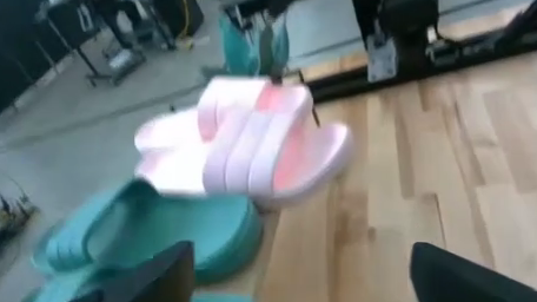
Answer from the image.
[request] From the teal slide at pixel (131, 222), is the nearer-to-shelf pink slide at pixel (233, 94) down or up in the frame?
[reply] up
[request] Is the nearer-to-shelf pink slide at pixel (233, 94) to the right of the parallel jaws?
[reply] no
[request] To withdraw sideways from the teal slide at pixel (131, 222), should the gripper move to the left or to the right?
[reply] right
